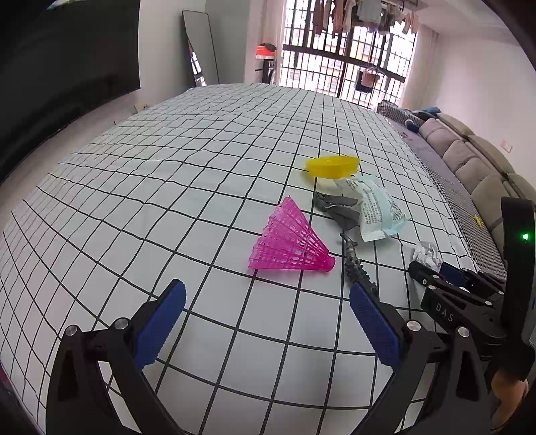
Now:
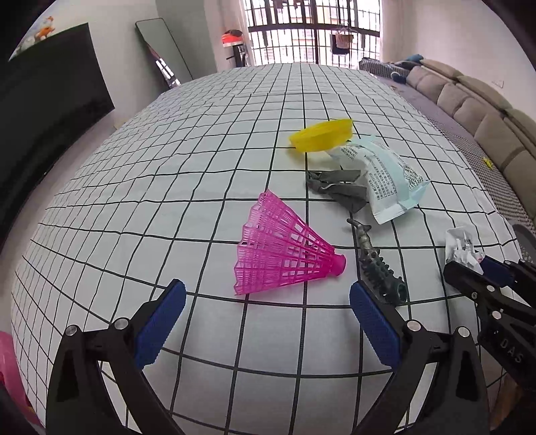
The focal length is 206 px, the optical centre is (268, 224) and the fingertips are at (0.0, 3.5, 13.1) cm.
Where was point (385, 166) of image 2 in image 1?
[377, 200]
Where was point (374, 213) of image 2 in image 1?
[361, 233]
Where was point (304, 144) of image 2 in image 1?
[316, 169]
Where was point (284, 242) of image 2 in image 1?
[295, 235]
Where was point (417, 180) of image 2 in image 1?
[400, 216]
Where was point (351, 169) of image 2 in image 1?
[350, 197]
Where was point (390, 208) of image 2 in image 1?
[375, 232]
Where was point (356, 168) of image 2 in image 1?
[354, 197]
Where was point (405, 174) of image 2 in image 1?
[391, 209]
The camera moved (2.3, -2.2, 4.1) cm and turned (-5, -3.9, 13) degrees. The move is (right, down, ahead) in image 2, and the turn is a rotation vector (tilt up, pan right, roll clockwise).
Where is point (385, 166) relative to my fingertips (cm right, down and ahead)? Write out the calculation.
Match in image 1: (377, 200)
Lens distortion: too large to triangulate
Depth: about 15.0 cm
Right of the camera: about 10.0 cm
Down from the camera: about -4.9 cm
Offset = (right, down, depth) - fingertips = (10.0, -4.9, 15.0) - (0.0, 3.5, 13.1) = (10.0, -8.4, 1.9) cm
Between the fingers? no
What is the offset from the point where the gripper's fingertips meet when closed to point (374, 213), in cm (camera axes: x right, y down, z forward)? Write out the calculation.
Match in image 1: (361, 233)
Lens distortion: small
Corrected for the turn = (361, 233) rotated by (5, 3.9, -13) degrees = (376, 192)
Parallax in y = 192 - 213 = -21 px
Pixels from centre = 192 - 224 = -32 px
Depth = (focal length * move down - pixels from centre * move ahead) / parallax = (206 * (-2.2) - (-32) * 4.1) / (-21) = (-453.2 - (-131.2)) / (-21) = -322 / (-21) = 15.3 cm
Right of the camera: about 8.6 cm
Down from the camera: about -0.8 cm
Offset = (right, down, depth) - fingertips = (8.6, -0.8, 15.3) - (0.0, 3.5, 13.1) = (8.6, -4.3, 2.2) cm
Between the fingers? no
